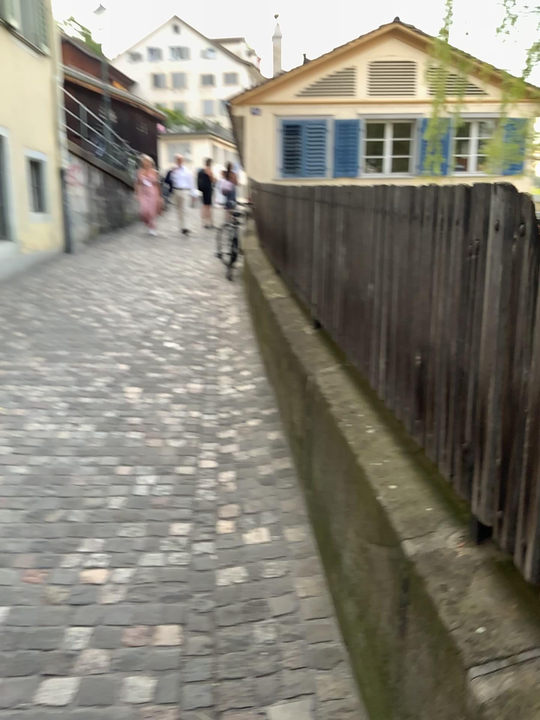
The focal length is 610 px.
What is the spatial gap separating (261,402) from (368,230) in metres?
2.12

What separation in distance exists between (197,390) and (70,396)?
79 cm

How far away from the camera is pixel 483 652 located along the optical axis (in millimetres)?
939

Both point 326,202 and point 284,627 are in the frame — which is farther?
point 326,202

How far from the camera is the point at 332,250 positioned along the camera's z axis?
7.58ft

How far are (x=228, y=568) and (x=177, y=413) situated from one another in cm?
153

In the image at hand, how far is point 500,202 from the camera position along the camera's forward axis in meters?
0.92

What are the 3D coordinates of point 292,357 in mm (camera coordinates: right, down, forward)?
(100, -3, 2824)

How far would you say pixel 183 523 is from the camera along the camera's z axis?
2498 millimetres

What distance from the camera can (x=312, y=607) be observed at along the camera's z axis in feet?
6.45

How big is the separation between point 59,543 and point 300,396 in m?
1.11

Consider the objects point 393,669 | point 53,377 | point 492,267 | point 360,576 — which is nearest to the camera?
point 492,267

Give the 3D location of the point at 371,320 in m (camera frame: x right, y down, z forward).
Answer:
(0.29, -0.11, 1.74)

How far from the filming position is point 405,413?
145 centimetres

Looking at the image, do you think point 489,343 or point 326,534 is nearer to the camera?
point 489,343

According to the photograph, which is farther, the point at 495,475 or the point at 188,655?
the point at 188,655

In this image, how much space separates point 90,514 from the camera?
2.54 meters

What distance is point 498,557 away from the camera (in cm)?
112

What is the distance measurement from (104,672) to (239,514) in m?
0.90

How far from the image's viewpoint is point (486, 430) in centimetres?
102

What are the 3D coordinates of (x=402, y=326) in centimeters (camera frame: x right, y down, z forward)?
(32, -8, 146)

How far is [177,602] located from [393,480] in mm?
999

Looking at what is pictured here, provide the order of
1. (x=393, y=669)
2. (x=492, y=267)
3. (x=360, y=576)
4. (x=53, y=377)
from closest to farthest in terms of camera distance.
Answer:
(x=492, y=267) → (x=393, y=669) → (x=360, y=576) → (x=53, y=377)
